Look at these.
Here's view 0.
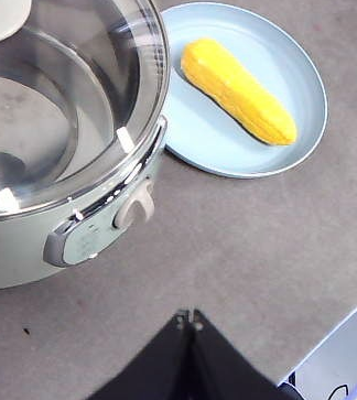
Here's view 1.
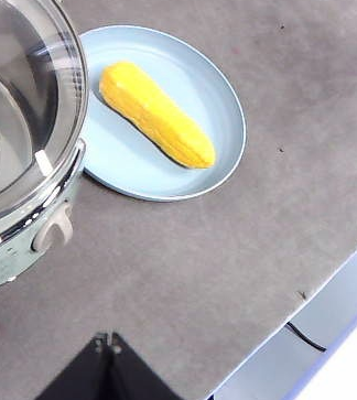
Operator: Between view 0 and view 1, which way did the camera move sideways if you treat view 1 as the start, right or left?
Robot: Left
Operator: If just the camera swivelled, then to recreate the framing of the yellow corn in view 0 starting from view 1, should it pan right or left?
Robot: Left
